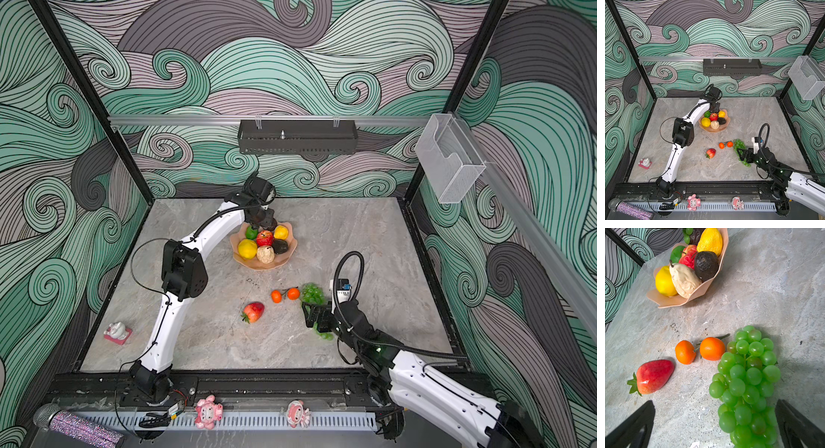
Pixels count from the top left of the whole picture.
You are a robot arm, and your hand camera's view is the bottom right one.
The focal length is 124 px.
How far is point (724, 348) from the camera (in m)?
0.20
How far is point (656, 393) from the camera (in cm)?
26.6
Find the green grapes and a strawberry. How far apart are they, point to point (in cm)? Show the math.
Green grapes: at (745, 377), depth ≈ 14.2 cm
Strawberry: at (653, 377), depth ≈ 23.5 cm
Offset across the image ≈ 15.4 cm
Depth offset = 23.5 − 14.2 = 9.3 cm
Distance = √(offset across the image² + depth offset²) = √(15.4² + 9.3²) = 18.0 cm
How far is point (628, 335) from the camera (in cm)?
45.1
